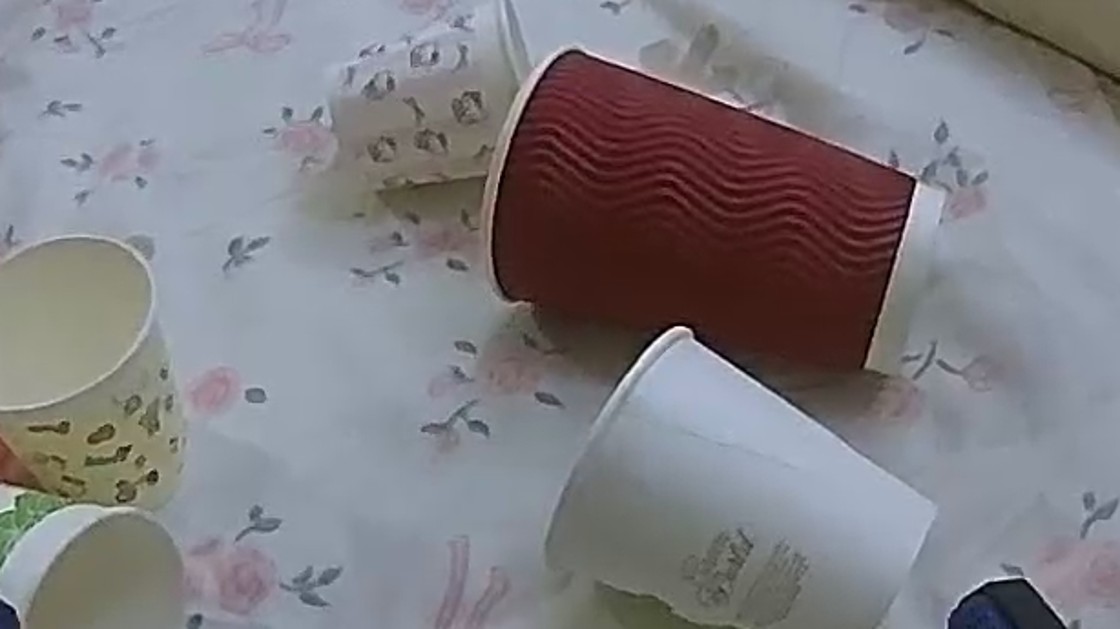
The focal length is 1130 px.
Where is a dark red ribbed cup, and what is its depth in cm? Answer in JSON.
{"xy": [712, 210], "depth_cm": 31.8}
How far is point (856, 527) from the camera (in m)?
0.245
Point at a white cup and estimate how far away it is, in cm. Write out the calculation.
Pixel: (736, 509)
Endpoints: (676, 615), (808, 418)
Size in pixels = √((808 - 676)² + (615 - 418)²) = 237 px
Physical size ≈ 5.7 cm
Distance = focal length × physical size / size in pixels = 1130 × 5.7 / 237 = 27.2 cm
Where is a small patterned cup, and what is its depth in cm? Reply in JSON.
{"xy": [425, 115], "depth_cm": 39.8}
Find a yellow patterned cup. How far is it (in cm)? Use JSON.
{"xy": [70, 365], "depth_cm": 30.4}
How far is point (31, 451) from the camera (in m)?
0.307
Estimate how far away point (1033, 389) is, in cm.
30.9
